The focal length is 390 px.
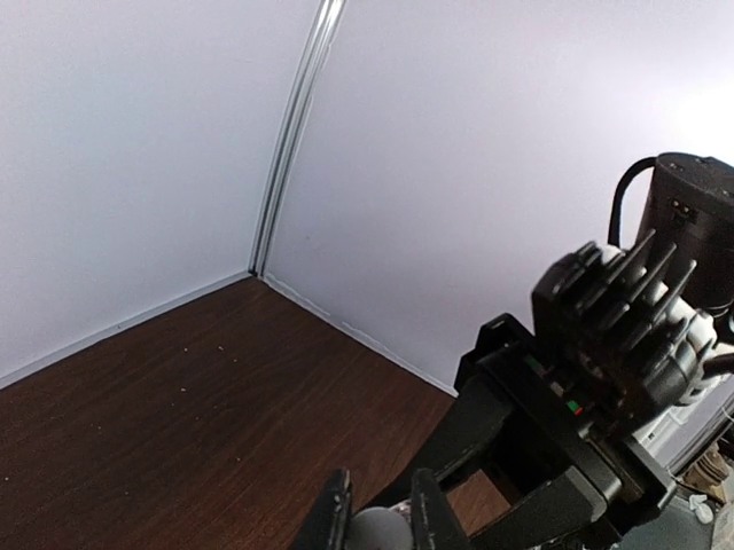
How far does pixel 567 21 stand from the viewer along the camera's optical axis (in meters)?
0.469

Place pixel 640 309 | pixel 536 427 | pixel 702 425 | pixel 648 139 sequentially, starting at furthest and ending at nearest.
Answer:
pixel 702 425
pixel 648 139
pixel 536 427
pixel 640 309

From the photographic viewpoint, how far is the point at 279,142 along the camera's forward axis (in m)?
0.732

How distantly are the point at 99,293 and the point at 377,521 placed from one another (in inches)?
24.21

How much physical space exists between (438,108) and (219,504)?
0.667 metres

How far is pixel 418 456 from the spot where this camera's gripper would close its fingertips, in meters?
0.031

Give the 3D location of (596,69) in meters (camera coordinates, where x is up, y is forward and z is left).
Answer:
(0.342, 0.474, -0.345)

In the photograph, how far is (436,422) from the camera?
0.611 meters

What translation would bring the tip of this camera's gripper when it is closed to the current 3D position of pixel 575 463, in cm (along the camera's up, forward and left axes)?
(-0.4, 1.1, -6.2)

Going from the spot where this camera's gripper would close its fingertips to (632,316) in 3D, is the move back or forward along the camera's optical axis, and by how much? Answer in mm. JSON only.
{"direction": "back", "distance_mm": 36}

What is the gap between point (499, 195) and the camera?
604 millimetres

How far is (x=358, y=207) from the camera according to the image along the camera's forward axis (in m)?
0.723

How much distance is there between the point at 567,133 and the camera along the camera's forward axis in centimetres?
52.8

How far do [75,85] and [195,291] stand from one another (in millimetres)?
451

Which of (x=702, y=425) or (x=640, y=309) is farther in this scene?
(x=702, y=425)

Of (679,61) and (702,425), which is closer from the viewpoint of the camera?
(679,61)

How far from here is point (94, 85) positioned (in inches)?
13.65

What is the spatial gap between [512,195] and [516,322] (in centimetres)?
50.3

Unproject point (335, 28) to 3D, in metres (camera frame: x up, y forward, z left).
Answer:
(0.508, 0.639, 0.082)

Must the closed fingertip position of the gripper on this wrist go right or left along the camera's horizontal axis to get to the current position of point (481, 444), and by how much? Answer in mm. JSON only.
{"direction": "right", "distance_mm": 34}

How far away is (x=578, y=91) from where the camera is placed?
1.637 feet

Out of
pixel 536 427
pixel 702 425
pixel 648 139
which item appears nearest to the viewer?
pixel 536 427

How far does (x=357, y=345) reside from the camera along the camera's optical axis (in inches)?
28.66

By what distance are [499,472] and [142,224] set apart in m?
0.596

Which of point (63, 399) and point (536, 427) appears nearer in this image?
point (536, 427)

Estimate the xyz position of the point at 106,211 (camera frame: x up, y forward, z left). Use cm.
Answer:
(10.8, 45.4, 38.9)

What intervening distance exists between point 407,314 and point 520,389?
61.0 cm
